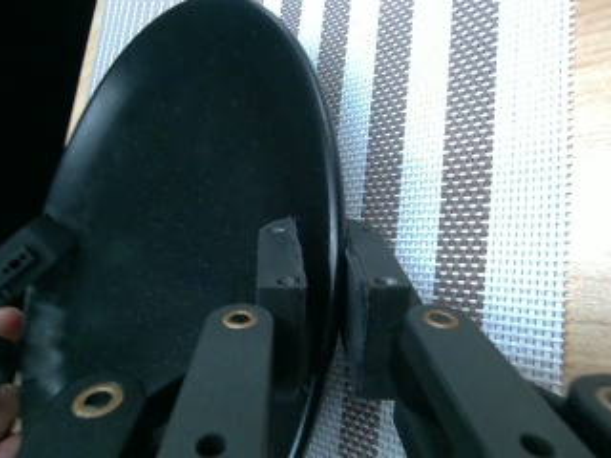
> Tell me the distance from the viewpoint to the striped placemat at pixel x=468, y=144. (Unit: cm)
10.2 centimeters
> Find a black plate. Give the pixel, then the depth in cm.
x=193, y=191, 16.4 centimeters
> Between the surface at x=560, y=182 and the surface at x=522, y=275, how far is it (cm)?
2.1 centimeters
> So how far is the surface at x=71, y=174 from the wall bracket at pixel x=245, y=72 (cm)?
Not in view
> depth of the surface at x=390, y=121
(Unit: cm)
11.8 centimeters
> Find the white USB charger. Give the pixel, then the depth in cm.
White USB charger not visible
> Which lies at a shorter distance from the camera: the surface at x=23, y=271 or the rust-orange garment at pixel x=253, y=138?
Not in the image
